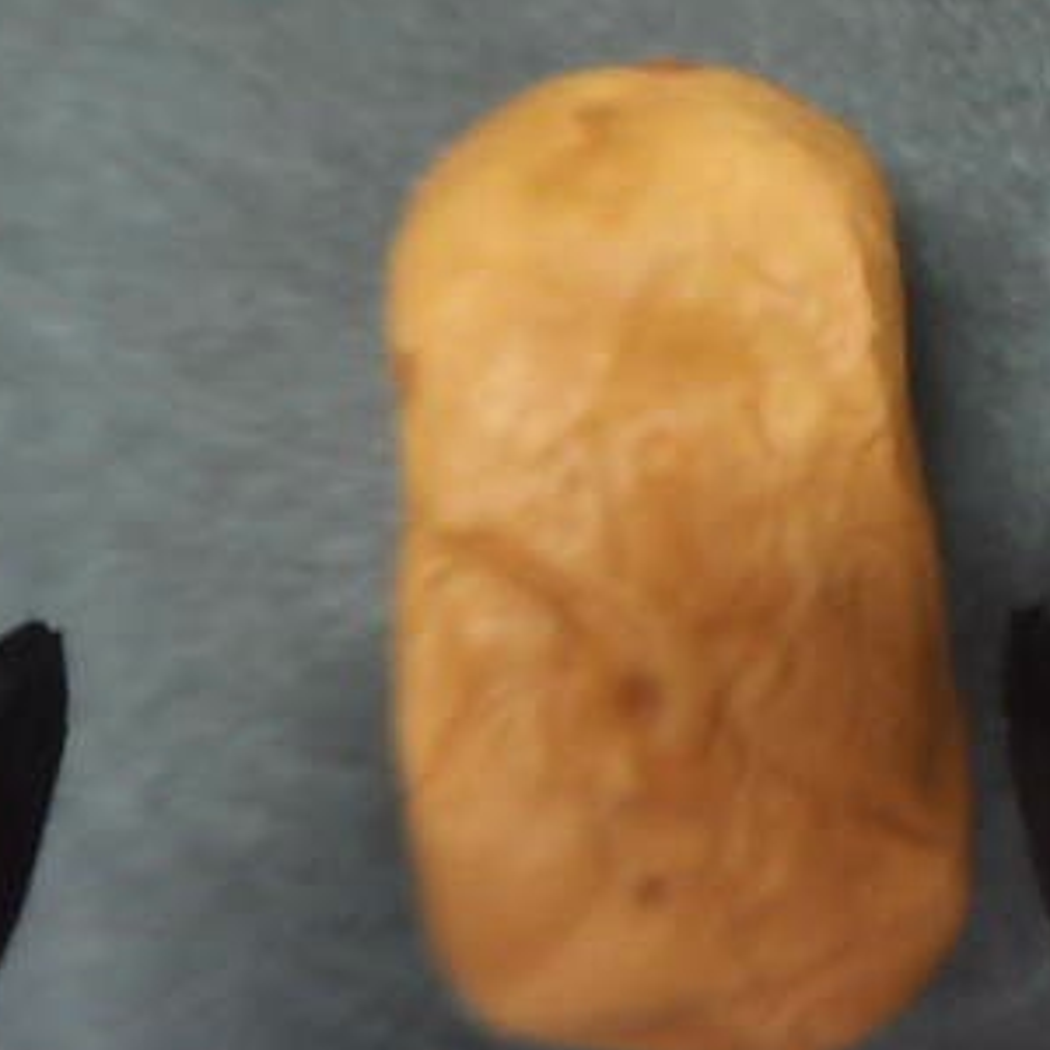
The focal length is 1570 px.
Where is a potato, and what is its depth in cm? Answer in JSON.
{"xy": [666, 561], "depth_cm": 12.5}
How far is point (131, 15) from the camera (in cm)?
17.7
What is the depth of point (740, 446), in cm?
12.8
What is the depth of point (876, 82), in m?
0.18
